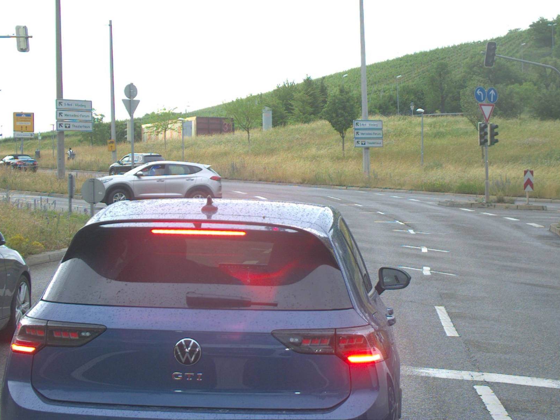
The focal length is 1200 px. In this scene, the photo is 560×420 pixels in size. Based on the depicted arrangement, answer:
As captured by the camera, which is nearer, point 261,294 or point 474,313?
point 261,294

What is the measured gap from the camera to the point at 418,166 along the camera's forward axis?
76451mm

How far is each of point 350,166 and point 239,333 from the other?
69.9 m

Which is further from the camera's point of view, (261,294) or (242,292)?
(261,294)

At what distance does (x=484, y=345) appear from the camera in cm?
1211

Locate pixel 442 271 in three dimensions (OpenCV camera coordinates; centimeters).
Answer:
(278, 104, 2056)

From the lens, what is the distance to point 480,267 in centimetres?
2150

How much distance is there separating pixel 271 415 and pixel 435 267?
55.8ft

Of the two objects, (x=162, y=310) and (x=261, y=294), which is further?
(x=261, y=294)

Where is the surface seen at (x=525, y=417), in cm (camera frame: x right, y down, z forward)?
(167, 140, 820)

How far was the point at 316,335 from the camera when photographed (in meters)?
4.75

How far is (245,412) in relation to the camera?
4.72 metres

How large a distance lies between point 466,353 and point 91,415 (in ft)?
23.5

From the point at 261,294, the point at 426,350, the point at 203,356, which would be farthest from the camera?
the point at 426,350

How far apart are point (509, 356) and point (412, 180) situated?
51.5 meters

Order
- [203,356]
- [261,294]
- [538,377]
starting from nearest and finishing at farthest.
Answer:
1. [203,356]
2. [261,294]
3. [538,377]

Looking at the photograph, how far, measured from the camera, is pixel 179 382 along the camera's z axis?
4736mm

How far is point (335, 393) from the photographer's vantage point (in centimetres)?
472

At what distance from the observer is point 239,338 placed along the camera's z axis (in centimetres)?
468

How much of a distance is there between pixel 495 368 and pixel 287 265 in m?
5.93

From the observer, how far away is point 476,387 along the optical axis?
938 cm

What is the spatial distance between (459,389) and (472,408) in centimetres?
80

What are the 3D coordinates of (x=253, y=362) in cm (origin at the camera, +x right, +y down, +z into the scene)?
(-10, 59, 470)
